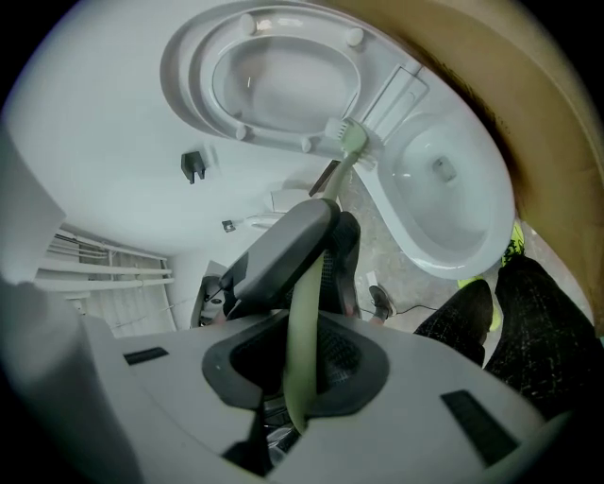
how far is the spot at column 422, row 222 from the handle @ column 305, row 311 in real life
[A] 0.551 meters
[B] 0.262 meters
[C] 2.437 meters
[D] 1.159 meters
A
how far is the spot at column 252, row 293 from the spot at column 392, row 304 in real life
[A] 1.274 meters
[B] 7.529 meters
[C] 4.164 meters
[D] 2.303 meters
A
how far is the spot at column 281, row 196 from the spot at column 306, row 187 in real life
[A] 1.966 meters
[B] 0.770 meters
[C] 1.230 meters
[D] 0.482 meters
D
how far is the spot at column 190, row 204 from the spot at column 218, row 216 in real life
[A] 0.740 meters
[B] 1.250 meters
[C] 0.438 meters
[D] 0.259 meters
C
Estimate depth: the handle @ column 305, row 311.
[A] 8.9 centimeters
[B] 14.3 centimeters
A
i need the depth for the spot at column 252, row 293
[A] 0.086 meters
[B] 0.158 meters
A
